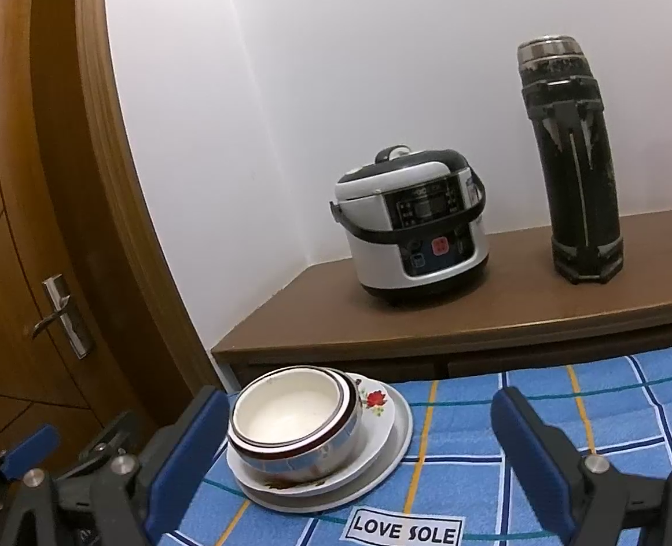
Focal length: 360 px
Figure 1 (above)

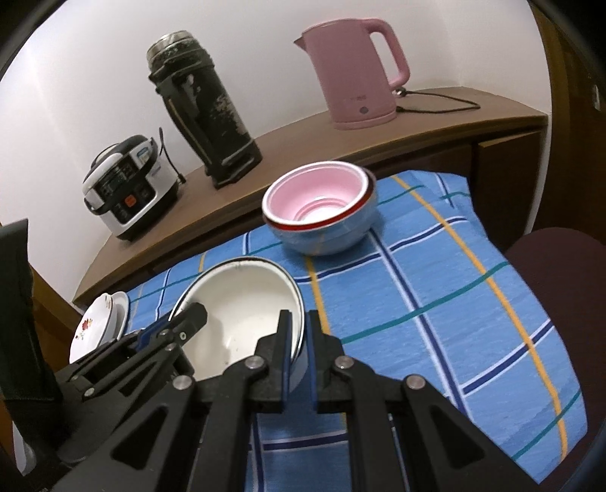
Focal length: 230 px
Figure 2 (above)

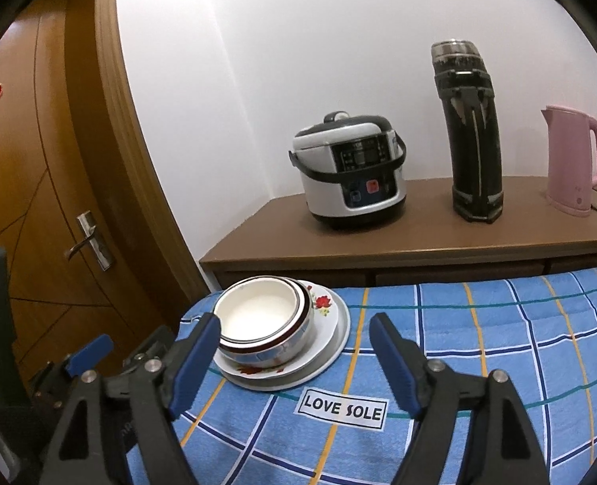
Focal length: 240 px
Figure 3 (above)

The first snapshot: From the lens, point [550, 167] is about 388 mm away.
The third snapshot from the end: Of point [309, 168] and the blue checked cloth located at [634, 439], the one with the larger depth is point [309, 168].
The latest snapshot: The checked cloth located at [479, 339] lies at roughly 214 mm from the camera.
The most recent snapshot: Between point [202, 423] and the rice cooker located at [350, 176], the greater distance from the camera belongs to the rice cooker located at [350, 176].
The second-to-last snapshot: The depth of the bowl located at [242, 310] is 170 mm.
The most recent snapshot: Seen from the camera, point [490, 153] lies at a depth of 295 mm.
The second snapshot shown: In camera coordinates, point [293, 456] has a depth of 127 mm.
